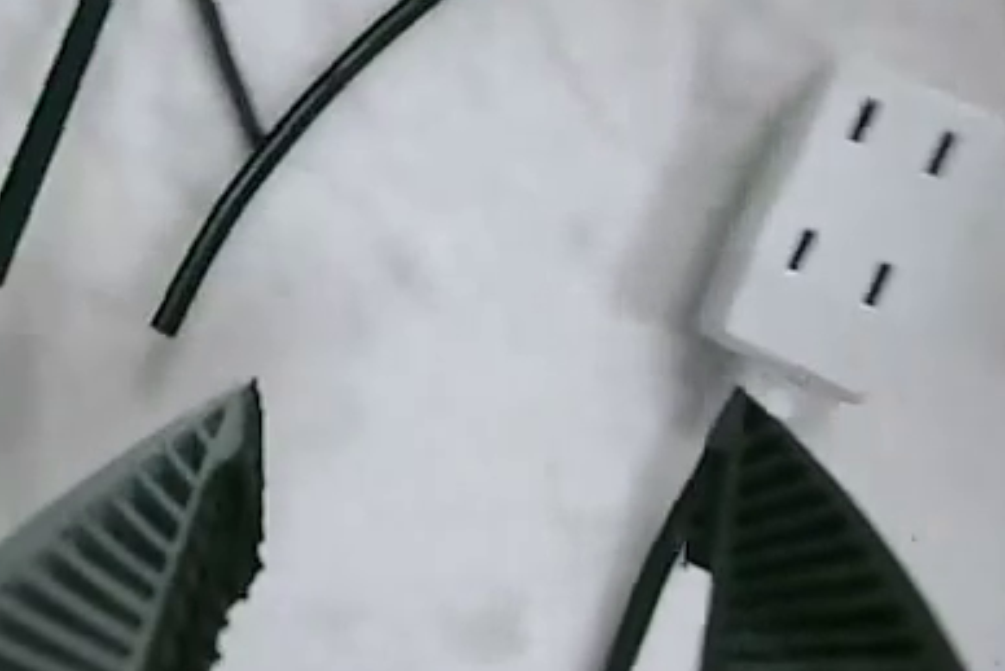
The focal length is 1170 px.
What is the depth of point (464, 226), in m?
0.207
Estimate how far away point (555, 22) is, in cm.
20.5
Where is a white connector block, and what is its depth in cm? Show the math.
Location: (840, 260)
Opposite edges: (792, 383), (912, 84)
Size in pixels = √((912 - 792)² + (383 - 84)²) = 322 px
Real size ≈ 5.0 cm
Distance from the camera = focal length · real size / size in pixels = 1170 · 5.0 / 322 = 18.2 cm
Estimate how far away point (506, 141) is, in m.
0.206
